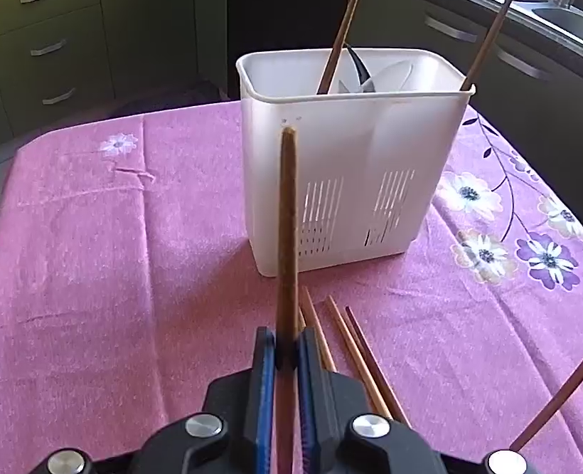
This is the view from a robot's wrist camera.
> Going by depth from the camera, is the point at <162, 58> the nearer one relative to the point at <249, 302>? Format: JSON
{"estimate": false}
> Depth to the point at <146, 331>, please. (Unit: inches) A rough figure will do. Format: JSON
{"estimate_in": 12}
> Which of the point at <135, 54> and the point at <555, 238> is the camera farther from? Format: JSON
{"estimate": "point at <135, 54>"}
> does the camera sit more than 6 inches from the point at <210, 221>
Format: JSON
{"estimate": true}
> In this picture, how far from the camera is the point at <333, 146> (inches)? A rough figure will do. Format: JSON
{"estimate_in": 10}
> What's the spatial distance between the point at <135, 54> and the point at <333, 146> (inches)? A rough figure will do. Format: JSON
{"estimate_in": 66}
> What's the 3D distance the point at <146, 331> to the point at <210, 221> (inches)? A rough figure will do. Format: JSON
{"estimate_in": 5}
